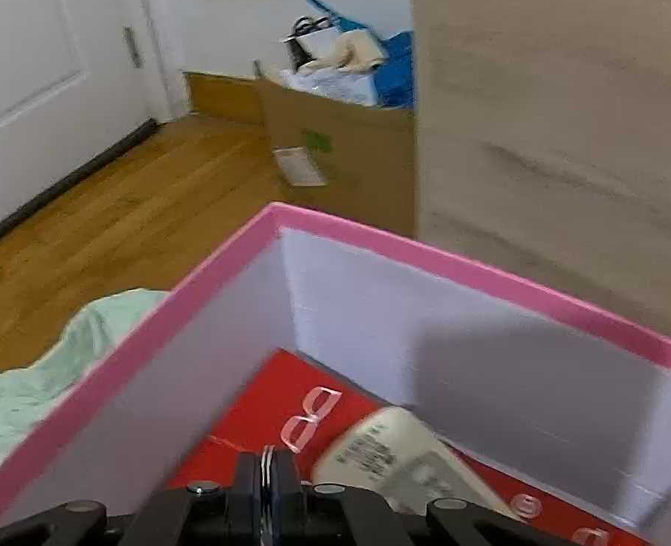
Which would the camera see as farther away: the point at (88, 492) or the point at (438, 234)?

The point at (438, 234).

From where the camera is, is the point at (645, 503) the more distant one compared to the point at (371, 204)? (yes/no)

No.

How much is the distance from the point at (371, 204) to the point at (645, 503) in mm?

673 millimeters.

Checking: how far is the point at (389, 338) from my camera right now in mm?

241 millimeters.

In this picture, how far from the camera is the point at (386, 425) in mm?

226 millimeters.

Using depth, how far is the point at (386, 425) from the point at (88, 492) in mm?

123 millimeters.

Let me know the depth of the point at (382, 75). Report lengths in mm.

813 millimeters.

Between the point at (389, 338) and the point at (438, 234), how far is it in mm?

448 millimeters.

